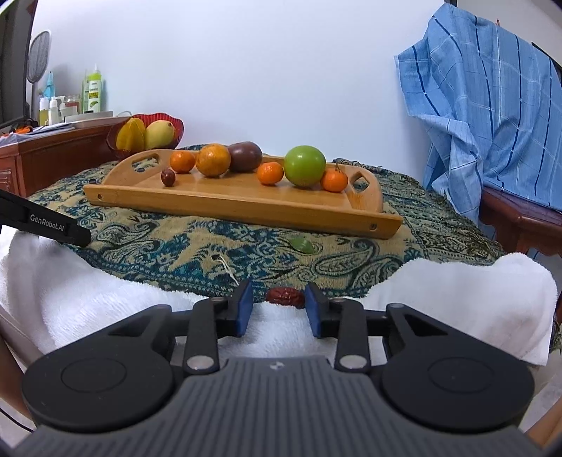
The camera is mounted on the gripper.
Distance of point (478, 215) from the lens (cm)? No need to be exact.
51 centimetres

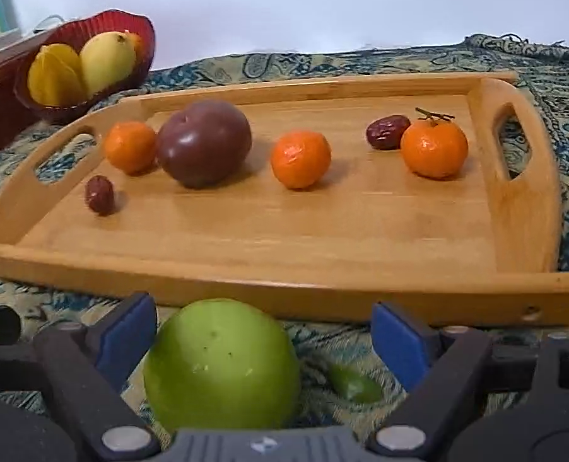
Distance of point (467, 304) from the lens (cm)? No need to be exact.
17 centimetres

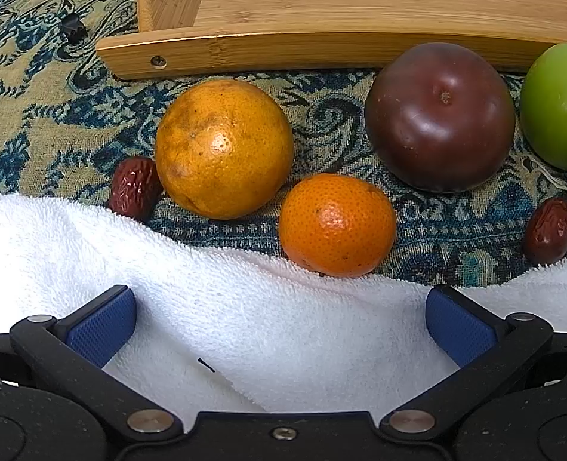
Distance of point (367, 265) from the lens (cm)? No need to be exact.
15 centimetres

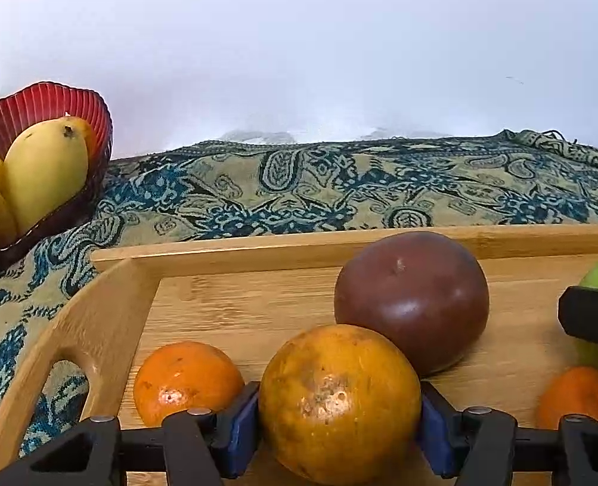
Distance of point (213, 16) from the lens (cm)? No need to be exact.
48 centimetres

